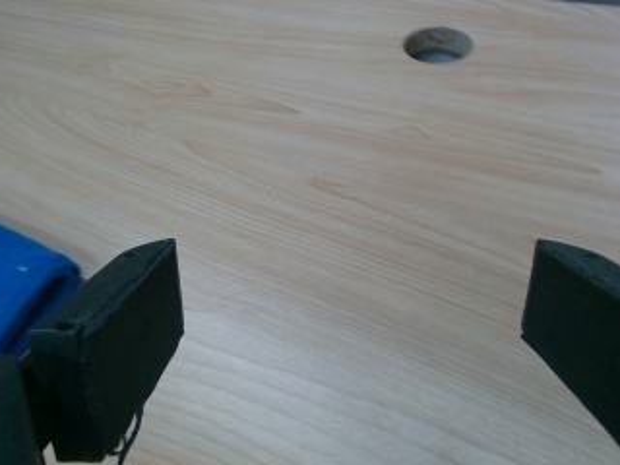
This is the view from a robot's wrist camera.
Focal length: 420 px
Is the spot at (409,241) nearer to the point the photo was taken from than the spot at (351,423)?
no

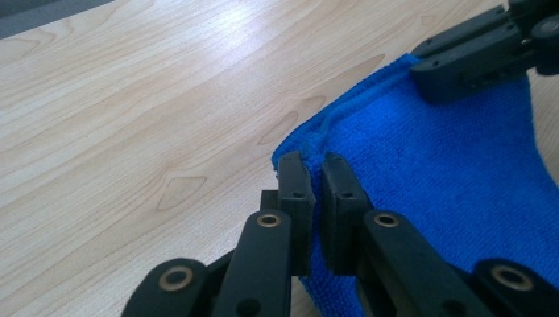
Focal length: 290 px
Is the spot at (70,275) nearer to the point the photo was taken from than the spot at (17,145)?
yes

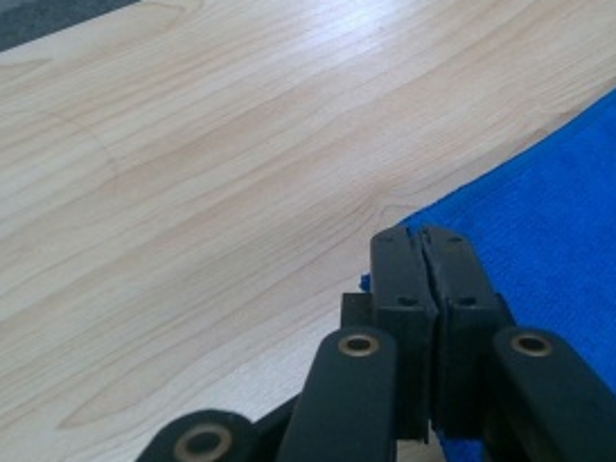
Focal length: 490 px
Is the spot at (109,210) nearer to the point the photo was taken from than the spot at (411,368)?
no

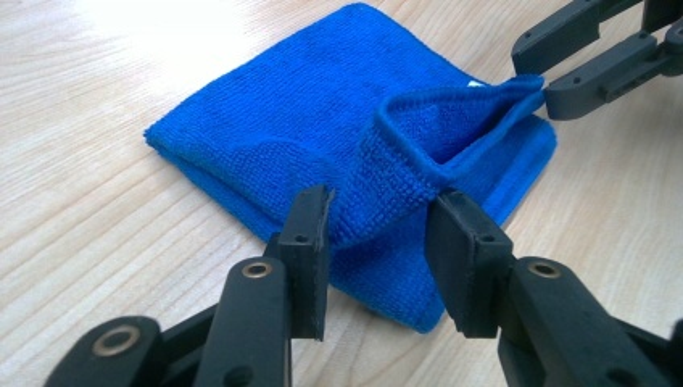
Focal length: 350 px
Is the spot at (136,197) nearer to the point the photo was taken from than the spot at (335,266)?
no

